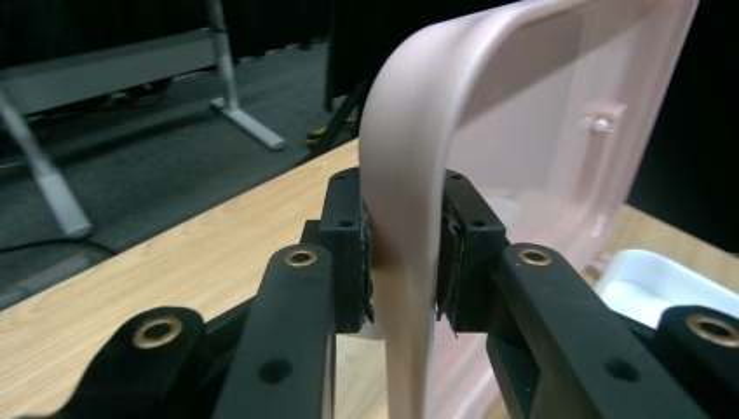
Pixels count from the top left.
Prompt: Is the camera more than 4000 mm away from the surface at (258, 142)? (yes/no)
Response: No

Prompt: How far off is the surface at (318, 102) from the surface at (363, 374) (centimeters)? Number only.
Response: 189

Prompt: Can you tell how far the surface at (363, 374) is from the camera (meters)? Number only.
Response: 0.30

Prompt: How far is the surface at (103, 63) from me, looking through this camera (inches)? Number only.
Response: 55

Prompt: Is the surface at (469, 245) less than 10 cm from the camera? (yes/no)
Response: Yes

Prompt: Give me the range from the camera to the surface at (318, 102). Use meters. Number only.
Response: 2.03

